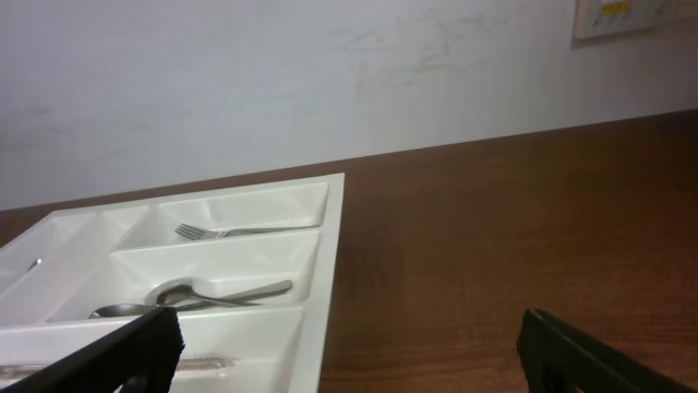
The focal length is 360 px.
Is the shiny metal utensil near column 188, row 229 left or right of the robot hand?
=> left
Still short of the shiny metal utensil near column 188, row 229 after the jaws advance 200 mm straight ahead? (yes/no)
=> yes
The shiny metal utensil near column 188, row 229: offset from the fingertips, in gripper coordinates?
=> left 219 mm, down 173 mm and forward 348 mm
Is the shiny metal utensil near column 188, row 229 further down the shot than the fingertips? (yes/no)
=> no
